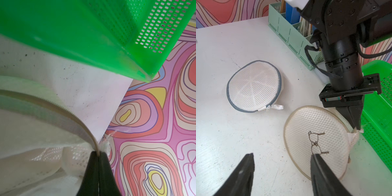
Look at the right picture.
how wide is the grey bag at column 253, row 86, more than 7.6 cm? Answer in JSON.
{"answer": true}
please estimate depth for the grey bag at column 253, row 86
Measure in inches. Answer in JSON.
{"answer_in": 11.6}
